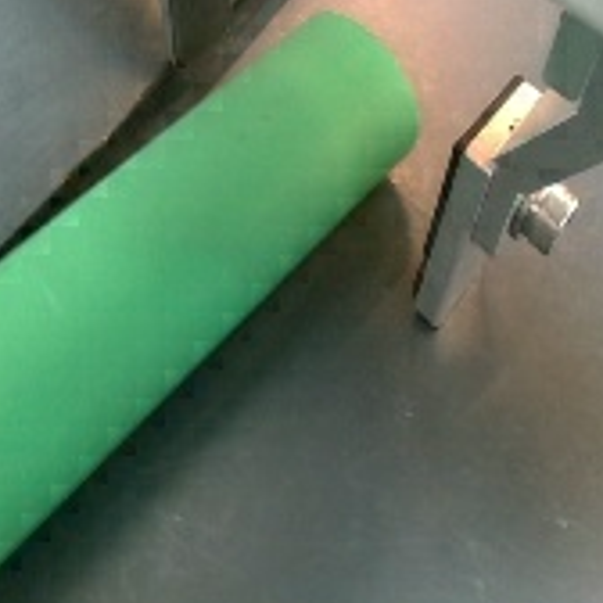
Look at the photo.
Prompt: Work out how far the spot at (576, 332) is from the camera's viewpoint. Measure in cm. Reply in plain English.
Response: Around 13.0 centimeters.

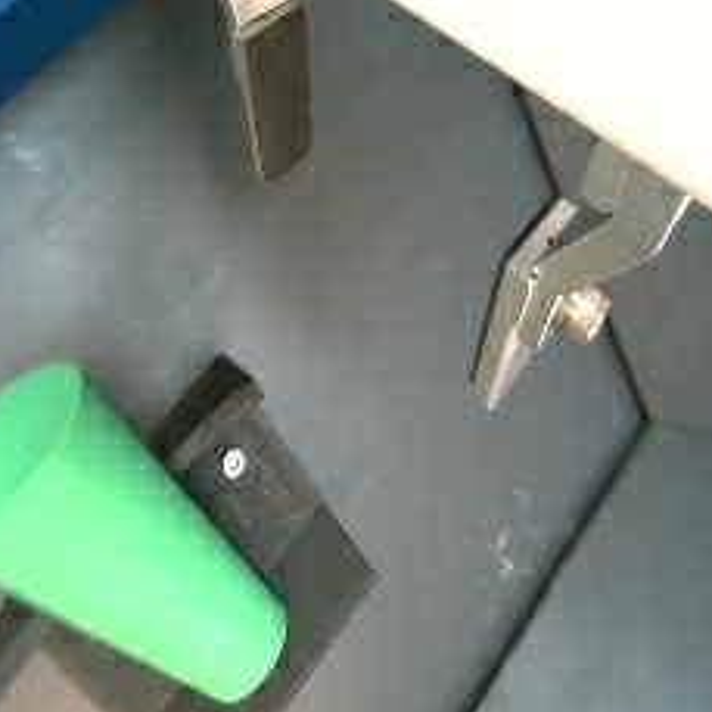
Prompt: Work out how far the spot at (371, 374) is from the camera's viewpoint. Measure in cm. Reply in plain English.
Response: Around 26.8 centimeters.

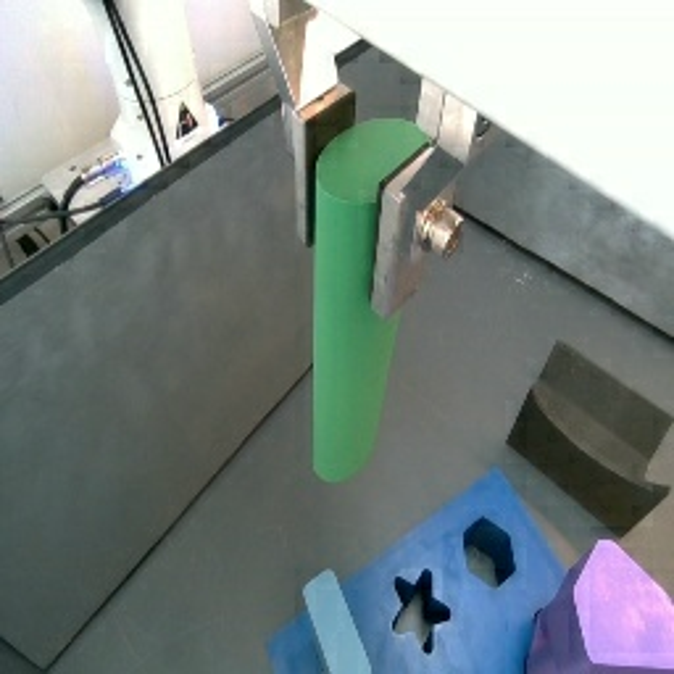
Prompt: Work out how far the spot at (269, 198) is from the camera's viewpoint. Measure in cm. Reply in plain English.
Response: Around 47.0 centimeters.

